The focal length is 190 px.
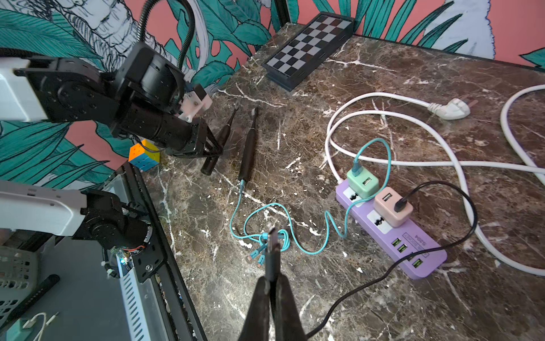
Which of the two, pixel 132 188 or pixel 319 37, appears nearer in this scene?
pixel 319 37

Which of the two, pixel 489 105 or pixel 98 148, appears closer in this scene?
pixel 489 105

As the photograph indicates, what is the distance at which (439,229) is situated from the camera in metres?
0.281

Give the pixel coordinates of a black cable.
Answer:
(452, 244)

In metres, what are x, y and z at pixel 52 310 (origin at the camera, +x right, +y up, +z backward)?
(-0.526, -0.302, -0.458)

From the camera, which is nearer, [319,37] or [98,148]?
[319,37]

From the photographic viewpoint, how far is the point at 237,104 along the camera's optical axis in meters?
0.582

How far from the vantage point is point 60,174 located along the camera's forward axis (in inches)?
22.01

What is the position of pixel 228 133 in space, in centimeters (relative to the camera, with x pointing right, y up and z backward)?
(-11.0, 10.3, -51.3)

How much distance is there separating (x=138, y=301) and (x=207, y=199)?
0.232m

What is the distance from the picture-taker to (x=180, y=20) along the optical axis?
21.35 inches

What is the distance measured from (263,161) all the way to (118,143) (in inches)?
19.61

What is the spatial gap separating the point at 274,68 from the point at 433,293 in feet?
1.801

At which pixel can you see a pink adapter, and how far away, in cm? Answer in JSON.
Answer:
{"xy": [389, 207], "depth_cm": 24.7}

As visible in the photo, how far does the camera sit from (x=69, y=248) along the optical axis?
53.9 centimetres

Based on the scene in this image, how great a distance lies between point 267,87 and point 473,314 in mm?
585

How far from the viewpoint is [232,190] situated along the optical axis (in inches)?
17.37

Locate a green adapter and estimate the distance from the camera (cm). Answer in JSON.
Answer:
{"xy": [362, 183], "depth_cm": 27.2}

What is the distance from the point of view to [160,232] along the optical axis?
45.9 cm

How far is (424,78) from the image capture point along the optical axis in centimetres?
40.3

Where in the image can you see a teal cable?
[295,241]
